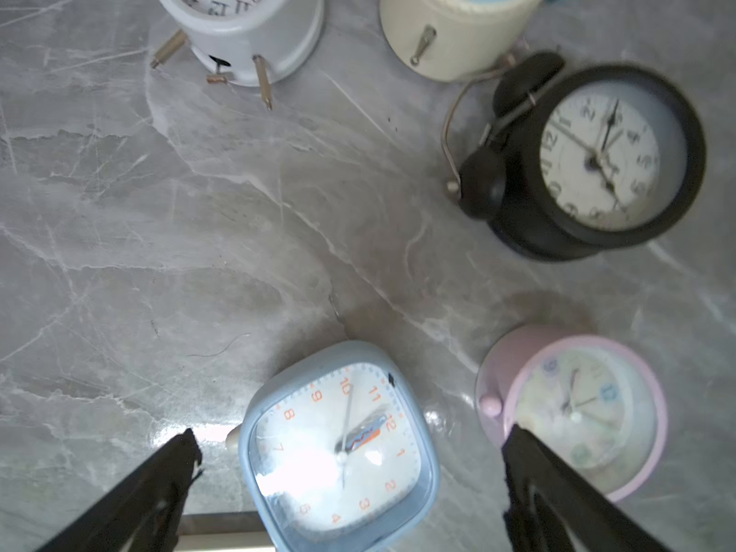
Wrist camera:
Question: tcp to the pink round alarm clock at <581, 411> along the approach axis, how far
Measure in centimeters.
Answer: 6.0 cm

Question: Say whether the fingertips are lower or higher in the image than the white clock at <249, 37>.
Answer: lower

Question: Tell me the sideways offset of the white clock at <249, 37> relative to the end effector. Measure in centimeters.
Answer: 4.9 cm to the left

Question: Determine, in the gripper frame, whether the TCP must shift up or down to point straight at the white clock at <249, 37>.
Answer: up

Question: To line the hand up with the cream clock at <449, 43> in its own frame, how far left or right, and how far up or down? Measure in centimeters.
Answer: 5.3 cm to the right; 11.6 cm up

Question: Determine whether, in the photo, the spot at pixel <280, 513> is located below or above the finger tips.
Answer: below

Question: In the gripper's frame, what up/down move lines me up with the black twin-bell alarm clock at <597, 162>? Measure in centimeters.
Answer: 6.6 cm up

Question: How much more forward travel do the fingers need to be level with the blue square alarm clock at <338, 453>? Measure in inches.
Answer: 1.7 in

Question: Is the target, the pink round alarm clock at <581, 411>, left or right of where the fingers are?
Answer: right

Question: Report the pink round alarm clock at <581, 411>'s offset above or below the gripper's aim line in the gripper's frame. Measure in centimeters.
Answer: 5.1 cm down

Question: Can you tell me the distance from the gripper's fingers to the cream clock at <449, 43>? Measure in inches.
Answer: 7.2 in

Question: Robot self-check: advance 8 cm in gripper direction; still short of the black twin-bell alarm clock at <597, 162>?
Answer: yes

